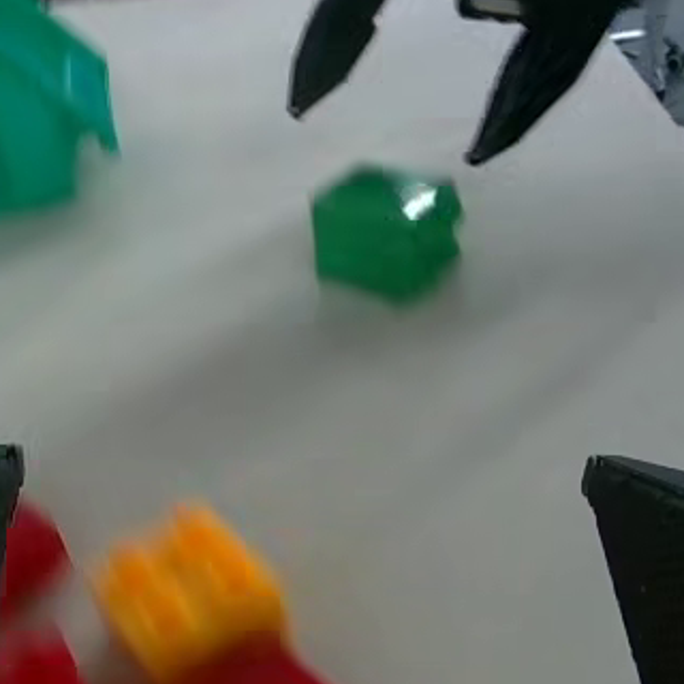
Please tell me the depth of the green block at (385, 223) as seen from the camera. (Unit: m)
About 0.301 m.
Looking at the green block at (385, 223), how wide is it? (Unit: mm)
roughly 56 mm
